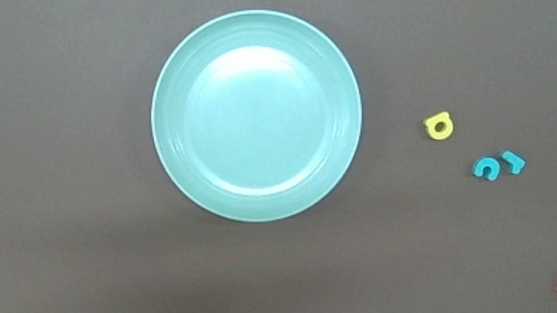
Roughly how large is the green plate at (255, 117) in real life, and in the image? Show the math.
Physical size ≈ 19.8 cm
Opposite edges: (257, 10), (257, 221)
Size in the image = 221 - 10 = 211 px
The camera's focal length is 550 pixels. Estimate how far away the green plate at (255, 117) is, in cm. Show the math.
Distance = focal length × physical size / size in the image = 550 × 19.8 / 211 = 51.6 cm
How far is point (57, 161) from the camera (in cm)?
55.0
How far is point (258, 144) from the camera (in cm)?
54.3
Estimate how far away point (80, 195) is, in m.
0.558
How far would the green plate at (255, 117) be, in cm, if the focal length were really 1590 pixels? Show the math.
Distance = focal length × physical size / size in the image = 1590 × 19.8 / 211 = 149.2 cm
